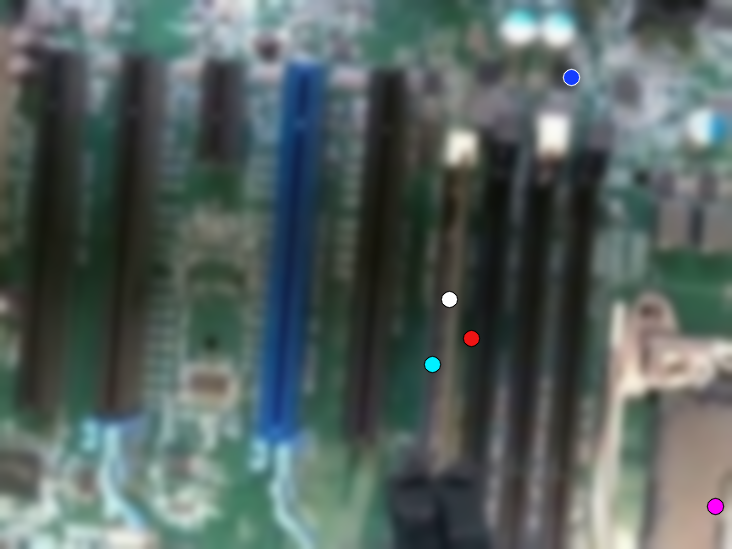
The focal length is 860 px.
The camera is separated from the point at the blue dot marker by 21 centimetres.
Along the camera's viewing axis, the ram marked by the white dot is 21 centimetres out.
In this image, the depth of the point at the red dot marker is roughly 21 centimetres.
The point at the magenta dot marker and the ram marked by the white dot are 8 centimetres apart.
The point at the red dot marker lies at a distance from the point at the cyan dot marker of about 1 centimetre.
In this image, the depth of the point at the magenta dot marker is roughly 21 centimetres.
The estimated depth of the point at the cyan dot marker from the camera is 21 centimetres.
